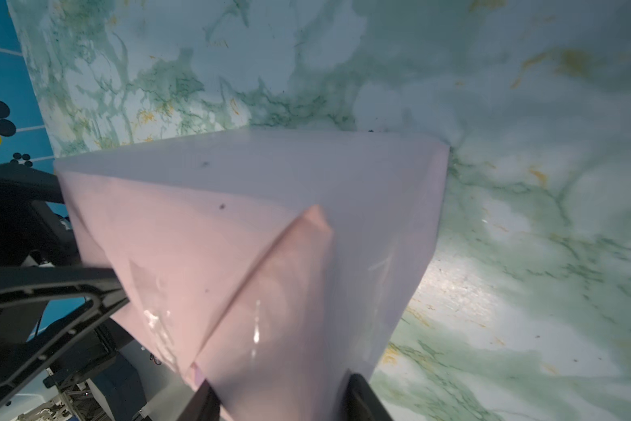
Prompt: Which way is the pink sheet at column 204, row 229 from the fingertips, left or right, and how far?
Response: Left 0.8 inches

